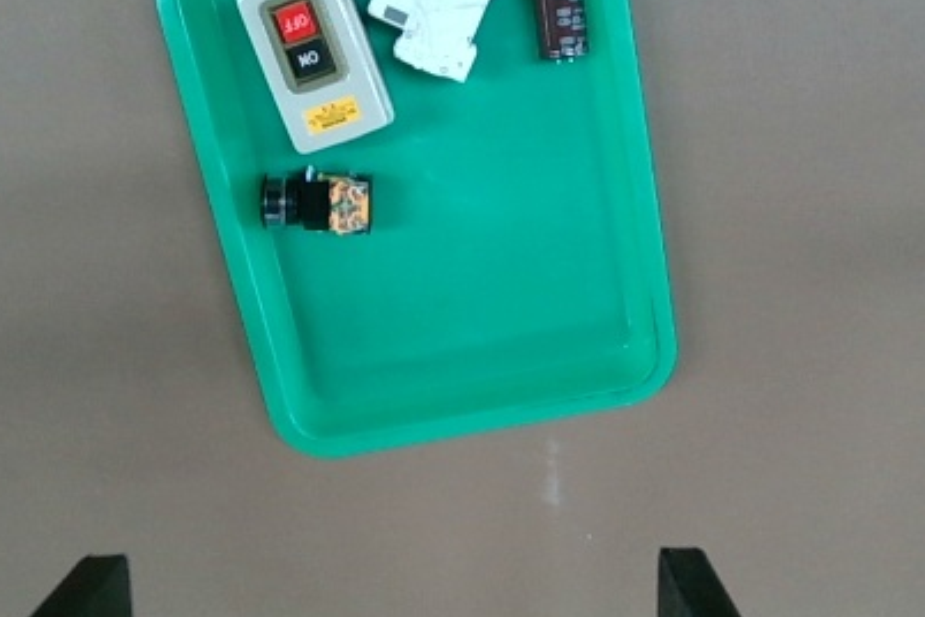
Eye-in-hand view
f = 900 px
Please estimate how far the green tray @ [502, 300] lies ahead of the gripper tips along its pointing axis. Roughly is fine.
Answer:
16 in.
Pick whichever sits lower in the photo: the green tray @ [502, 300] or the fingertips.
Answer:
The fingertips.
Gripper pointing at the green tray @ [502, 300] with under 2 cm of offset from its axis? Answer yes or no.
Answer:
No.
